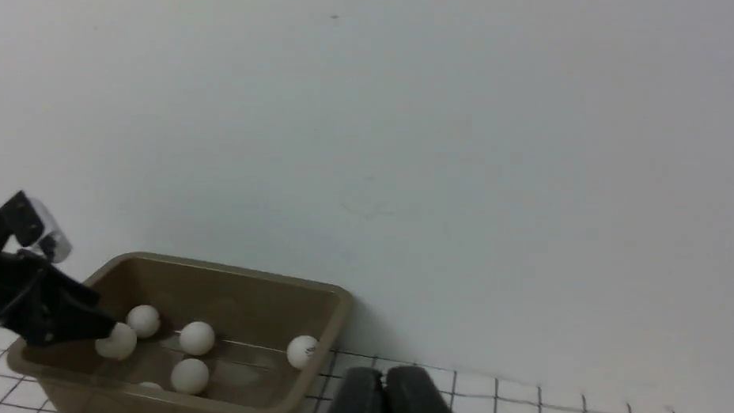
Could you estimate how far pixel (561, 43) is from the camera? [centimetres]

Looks like 63.3 centimetres.

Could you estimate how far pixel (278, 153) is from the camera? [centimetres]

Looks like 76.4 centimetres.

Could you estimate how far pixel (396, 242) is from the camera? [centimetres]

Looks like 77.4 centimetres.

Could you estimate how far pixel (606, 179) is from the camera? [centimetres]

Looks like 67.7 centimetres.

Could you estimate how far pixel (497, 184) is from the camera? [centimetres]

Looks like 71.0 centimetres.

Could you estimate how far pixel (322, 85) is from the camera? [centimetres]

Looks like 71.4 centimetres.

